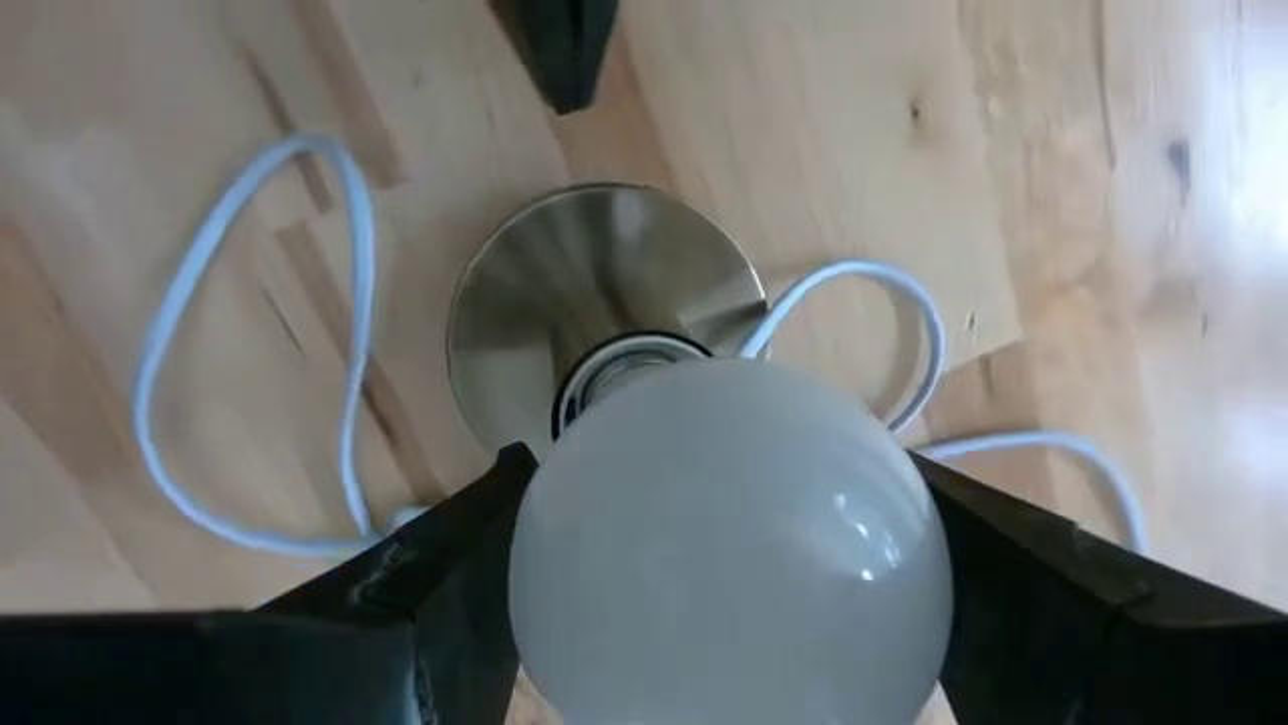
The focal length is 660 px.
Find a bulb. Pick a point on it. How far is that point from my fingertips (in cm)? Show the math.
Where the fingertips would meet: pixel (714, 476), depth: about 10.9 cm
Bulb: pixel (731, 583), depth: about 7.2 cm
Ahead = object depth - fingertip depth = 7.2 - 10.9 = -3.7 cm
Right of the fingertips: about -0.2 cm
Down from the fingertips: about 0.6 cm
Straight-line distance = sqrt(ahead^2 + right^2 + down^2) = sqrt((-3.7)^2 + (-0.2)^2 + 0.6^2) = 3.8 cm
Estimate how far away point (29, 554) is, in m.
0.208
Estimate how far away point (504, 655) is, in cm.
8.3
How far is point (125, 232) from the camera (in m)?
0.187
